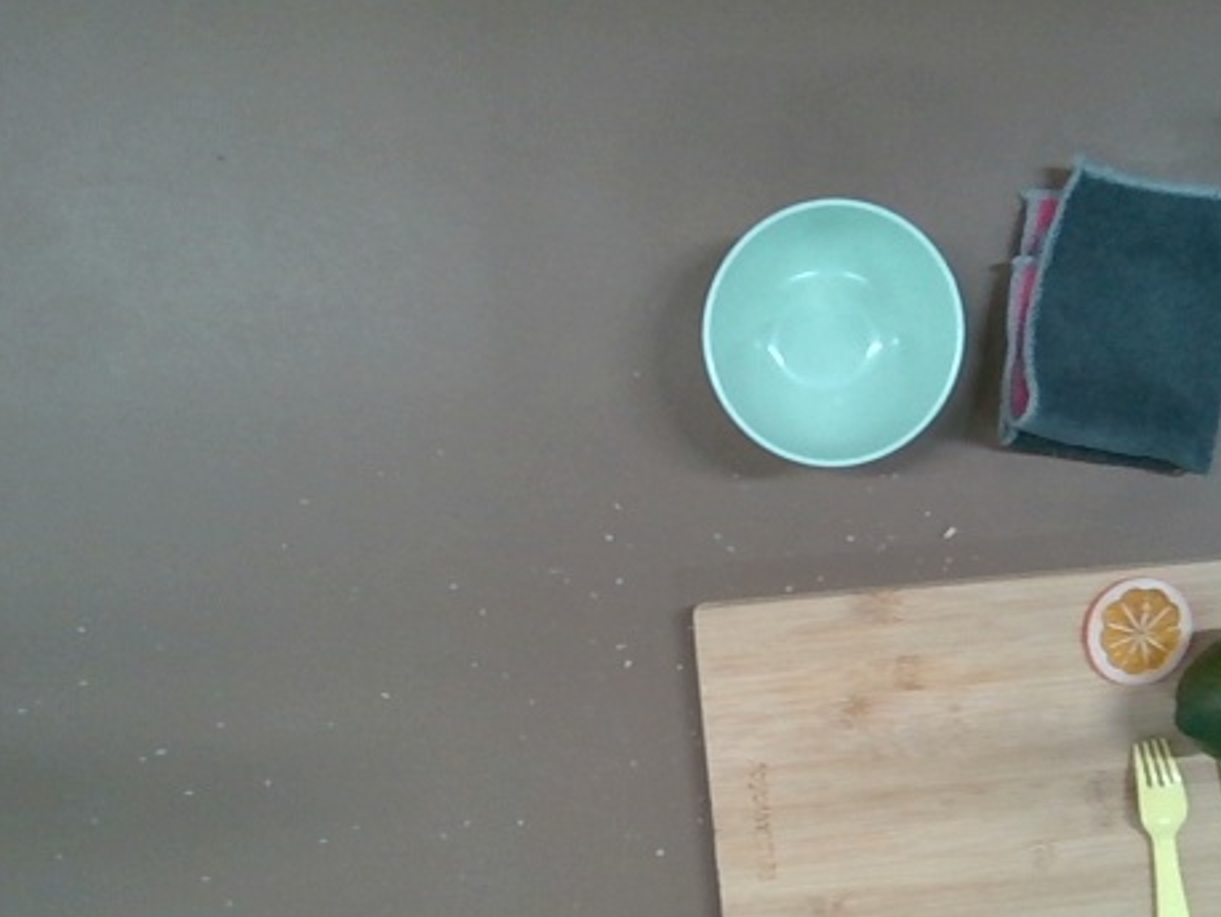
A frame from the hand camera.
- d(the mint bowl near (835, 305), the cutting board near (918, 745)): 23.4cm
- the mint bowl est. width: 12.1cm
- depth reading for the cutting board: 55.5cm
